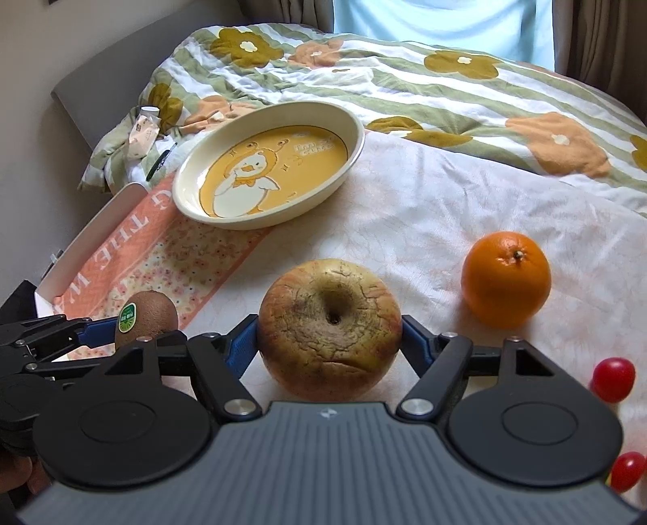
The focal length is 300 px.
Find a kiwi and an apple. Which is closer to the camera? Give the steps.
Kiwi: pixel (149, 312), depth ≈ 16.7 cm
Apple: pixel (328, 332), depth ≈ 11.1 cm
Compare the depths: 11.1 < 16.7
Closer to the camera: apple
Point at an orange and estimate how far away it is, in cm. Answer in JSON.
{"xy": [506, 270], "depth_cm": 14.9}
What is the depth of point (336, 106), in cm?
30.6
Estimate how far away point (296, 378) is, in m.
0.11
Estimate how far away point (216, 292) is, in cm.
23.0
